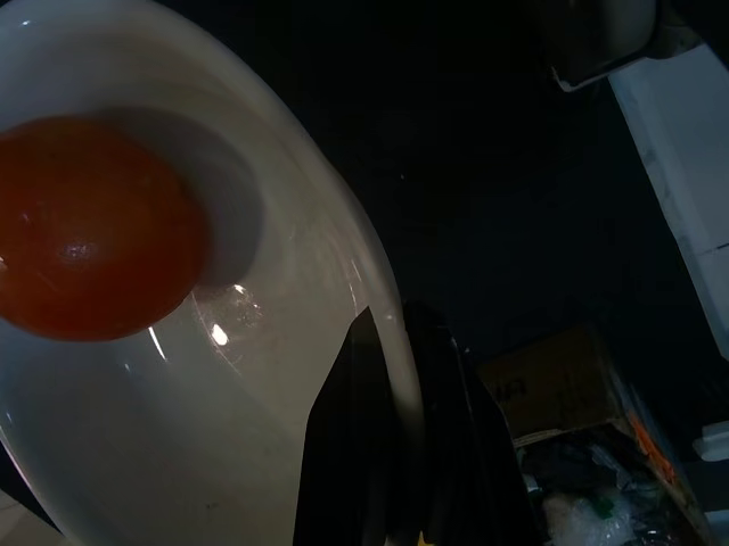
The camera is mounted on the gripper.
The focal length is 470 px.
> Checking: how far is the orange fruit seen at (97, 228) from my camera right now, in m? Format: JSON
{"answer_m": 0.102}
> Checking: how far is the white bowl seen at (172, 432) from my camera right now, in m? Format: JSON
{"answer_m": 0.153}
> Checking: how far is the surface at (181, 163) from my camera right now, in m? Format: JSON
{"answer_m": 0.120}
